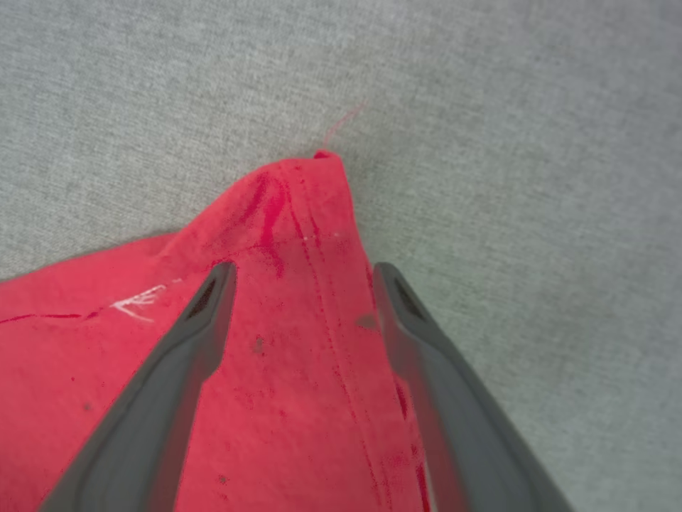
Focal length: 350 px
**What's the camera depth reading for the point at 630,301, in centimetres? A rough figure will do. Return JSON.**
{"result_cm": 14}

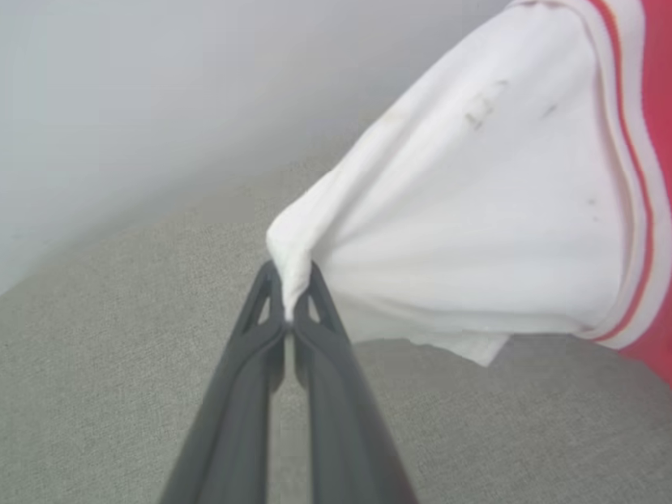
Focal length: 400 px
**What's the camera depth reading for the point at 406,361, in centimetres? A rough figure will do. Return JSON.**
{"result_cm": 27}

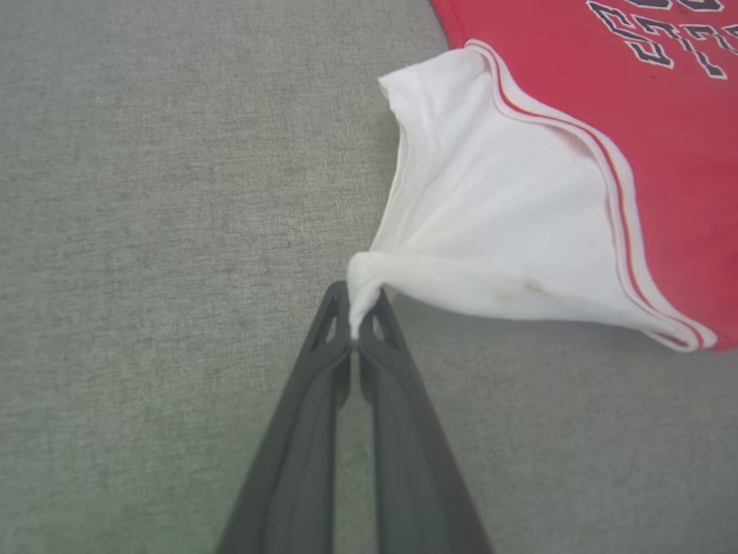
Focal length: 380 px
**What's the camera depth reading for the point at 567,41, in centimetres? A rough figure will do. Return JSON.**
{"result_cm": 20}

